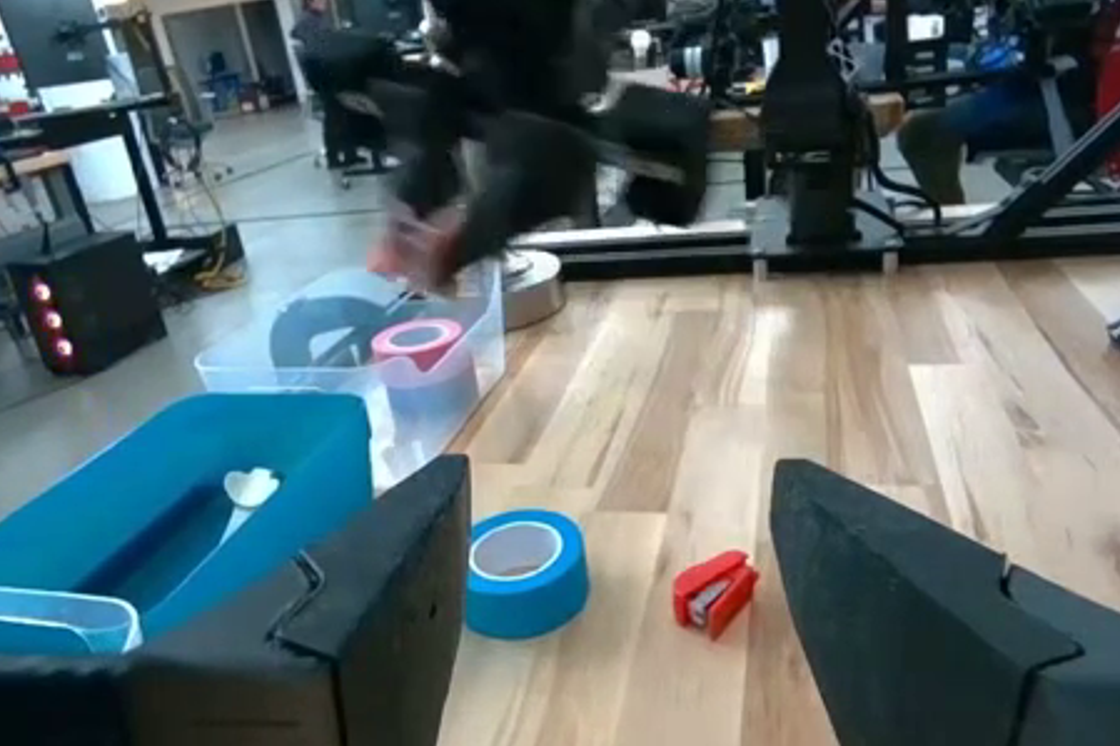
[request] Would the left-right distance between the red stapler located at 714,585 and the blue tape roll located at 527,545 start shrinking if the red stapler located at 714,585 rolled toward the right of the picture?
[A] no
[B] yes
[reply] A
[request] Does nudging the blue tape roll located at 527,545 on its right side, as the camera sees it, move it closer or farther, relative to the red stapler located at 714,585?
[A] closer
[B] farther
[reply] B
